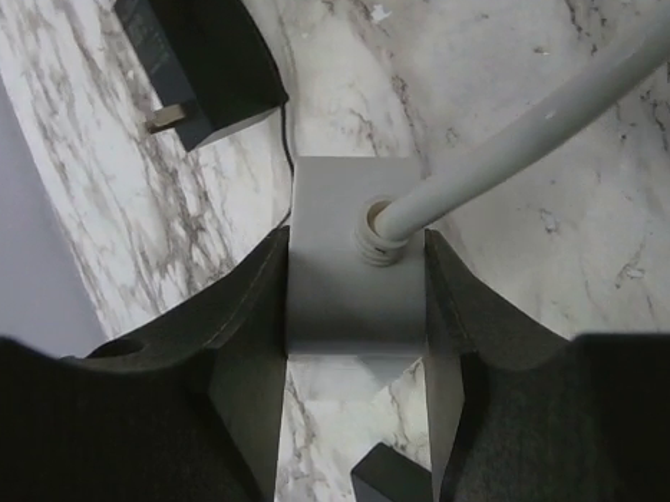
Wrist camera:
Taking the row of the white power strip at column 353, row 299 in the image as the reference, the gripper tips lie above it.
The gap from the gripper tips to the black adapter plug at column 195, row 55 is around 13.0 centimeters.
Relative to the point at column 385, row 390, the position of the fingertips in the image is higher.
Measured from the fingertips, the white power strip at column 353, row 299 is 2.7 centimeters away.
